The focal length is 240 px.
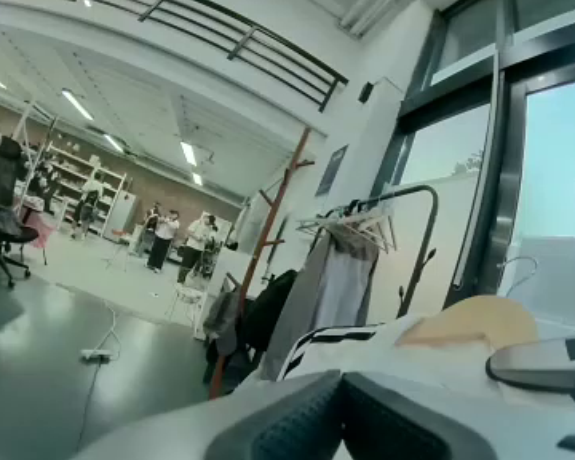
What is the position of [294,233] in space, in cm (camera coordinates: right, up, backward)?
(6.6, -3.7, -232.4)

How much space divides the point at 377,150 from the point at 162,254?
17.879 feet

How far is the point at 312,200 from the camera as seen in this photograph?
2.219 meters

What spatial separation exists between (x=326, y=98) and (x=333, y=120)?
50.8cm

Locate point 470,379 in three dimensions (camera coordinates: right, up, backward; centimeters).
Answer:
(14.2, -11.9, -13.4)

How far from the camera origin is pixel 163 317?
10.525ft

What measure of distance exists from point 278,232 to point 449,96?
2.139 m

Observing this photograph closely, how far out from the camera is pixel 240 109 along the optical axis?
8.654ft

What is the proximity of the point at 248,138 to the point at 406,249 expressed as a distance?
10.665 feet

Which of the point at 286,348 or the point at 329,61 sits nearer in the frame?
the point at 286,348

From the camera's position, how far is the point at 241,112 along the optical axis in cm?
264.7

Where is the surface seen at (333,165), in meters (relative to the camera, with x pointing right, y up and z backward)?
(0.392, 0.585, -2.118)

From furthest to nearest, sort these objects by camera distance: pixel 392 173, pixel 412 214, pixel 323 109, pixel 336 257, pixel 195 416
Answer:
pixel 323 109
pixel 392 173
pixel 412 214
pixel 336 257
pixel 195 416

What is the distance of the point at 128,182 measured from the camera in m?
5.967

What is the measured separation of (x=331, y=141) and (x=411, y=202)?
4.469ft

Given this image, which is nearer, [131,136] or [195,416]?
[195,416]

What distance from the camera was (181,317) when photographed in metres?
3.532

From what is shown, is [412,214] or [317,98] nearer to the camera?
[412,214]

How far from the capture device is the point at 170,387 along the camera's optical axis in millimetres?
1537

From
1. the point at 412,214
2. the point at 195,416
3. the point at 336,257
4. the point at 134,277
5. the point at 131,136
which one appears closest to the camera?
the point at 195,416

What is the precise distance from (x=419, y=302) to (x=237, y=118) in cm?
271.2

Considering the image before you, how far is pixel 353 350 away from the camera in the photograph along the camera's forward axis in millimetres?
249

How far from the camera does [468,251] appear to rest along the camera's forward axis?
0.822m
